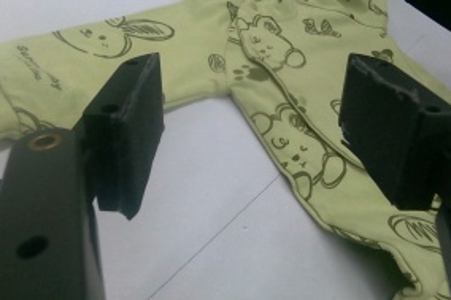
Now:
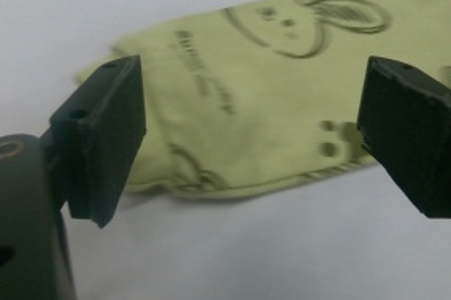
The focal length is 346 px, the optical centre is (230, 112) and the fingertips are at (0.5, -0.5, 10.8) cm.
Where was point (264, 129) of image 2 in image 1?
[85, 97]
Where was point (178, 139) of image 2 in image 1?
[20, 104]
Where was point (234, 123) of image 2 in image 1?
[61, 93]
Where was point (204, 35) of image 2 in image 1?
[38, 48]
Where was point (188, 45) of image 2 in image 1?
[26, 54]
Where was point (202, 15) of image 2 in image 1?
[37, 35]
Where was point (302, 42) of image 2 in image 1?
[112, 48]
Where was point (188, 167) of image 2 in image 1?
[28, 119]
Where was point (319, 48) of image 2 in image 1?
[126, 51]
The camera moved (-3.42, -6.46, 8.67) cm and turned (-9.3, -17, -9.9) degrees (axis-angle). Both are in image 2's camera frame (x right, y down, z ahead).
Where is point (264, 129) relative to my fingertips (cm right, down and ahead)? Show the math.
Same point in image 1: (85, 97)
Lens distortion: small
With the camera's turn undone = (85, 97) rotated by (9.3, 17, 9.9) degrees = (202, 28)
Parallax in y = 28 - 129 = -101 px
Pixels from centre = 28 - 112 = -84 px
Depth = (focal length * move down - pixels from centre * move ahead) / parallax = (346 * (-6.46) - (-84) * 8.67) / (-101) = (-2235.16 - (-728.28)) / (-101) = -1506.88 / (-101) = 14.9 cm
Right of the camera = (x - centre x) * depth / focal length = (264 - 230) * 14.9 / 346 = 1.5 cm
Down from the camera = (y - centre y) * depth / focal length = (129 - 112) * 14.9 / 346 = 0.7 cm
From the fingertips = (right, down, depth) - fingertips = (1.5, 0.7, 14.9) - (0.5, -0.5, 10.8) = (1.0, 1.2, 4.1) cm
Between the fingers? no
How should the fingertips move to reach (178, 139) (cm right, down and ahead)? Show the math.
Same point in image 1: (20, 104)
Lens distortion: small
With the camera's turn undone = (20, 104) rotated by (9.3, 17, 9.9) degrees = (147, 27)
Parallax in y = 27 - 139 = -112 px
Pixels from centre = 27 - 112 = -85 px
Depth = (focal length * move down - pixels from centre * move ahead) / parallax = (346 * (-6.46) - (-85) * 8.67) / (-112) = (-2235.16 - (-736.95)) / (-112) = -1498.21 / (-112) = 13.4 cm
Right of the camera = (x - centre x) * depth / focal length = (178 - 230) * 13.4 / 346 = -2.0 cm
Down from the camera = (y - centre y) * depth / focal length = (139 - 112) * 13.4 / 346 = 1.0 cm
From the fingertips = (right, down, depth) - fingertips = (-2.0, 1.0, 13.4) - (0.5, -0.5, 10.8) = (-2.5, 1.5, 2.6) cm
Between the fingers? no
